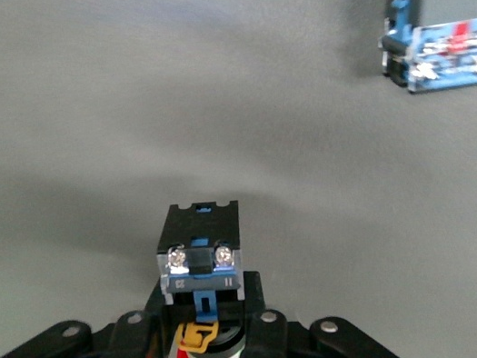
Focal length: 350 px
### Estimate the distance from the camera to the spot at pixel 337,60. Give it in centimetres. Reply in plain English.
It's about 15.0cm away.

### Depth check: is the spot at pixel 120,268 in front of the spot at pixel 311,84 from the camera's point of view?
No

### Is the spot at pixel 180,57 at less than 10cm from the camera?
No

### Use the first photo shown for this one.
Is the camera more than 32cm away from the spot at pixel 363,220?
No

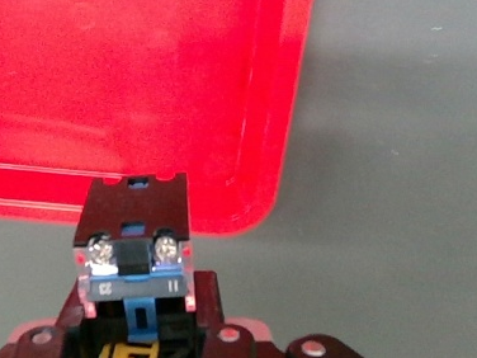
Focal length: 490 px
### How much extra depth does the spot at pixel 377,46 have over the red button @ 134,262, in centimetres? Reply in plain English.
That's about 19.7cm.

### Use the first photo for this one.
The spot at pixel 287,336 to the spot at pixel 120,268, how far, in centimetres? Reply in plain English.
About 11.9cm, straight-line.

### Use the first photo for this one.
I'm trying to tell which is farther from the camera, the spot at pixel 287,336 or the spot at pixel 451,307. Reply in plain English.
The spot at pixel 451,307.

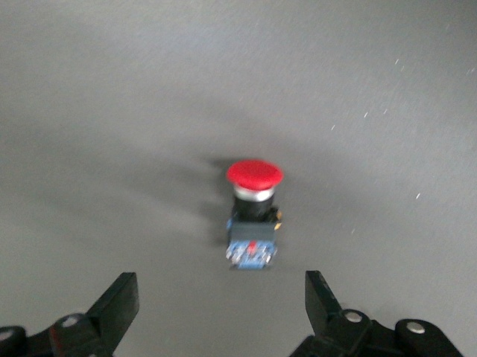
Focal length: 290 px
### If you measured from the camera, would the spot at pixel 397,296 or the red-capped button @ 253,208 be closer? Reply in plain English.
The red-capped button @ 253,208, I think.

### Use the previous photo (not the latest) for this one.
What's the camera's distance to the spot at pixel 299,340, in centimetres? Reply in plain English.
Looks like 12.0cm.

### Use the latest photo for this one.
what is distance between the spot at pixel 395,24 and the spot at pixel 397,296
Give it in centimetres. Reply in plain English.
Approximately 22.8cm.

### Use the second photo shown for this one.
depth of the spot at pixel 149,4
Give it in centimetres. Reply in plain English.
The spot at pixel 149,4 sits about 29.1cm away.

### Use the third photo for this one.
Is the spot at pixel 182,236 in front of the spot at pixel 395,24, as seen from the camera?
No

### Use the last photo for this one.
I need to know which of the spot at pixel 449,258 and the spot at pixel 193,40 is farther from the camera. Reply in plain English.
Probably the spot at pixel 449,258.

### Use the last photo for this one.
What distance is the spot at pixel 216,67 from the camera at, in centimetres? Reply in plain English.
About 19.6cm.

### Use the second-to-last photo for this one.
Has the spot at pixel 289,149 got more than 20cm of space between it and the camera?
Yes

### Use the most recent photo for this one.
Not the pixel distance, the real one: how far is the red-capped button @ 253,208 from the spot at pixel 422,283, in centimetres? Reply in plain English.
That's roughly 18.0cm.

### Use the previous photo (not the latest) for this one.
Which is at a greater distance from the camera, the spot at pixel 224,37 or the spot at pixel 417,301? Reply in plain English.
The spot at pixel 417,301 is more distant.

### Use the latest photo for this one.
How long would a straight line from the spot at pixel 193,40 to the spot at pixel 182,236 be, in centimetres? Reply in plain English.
14.8cm or so.

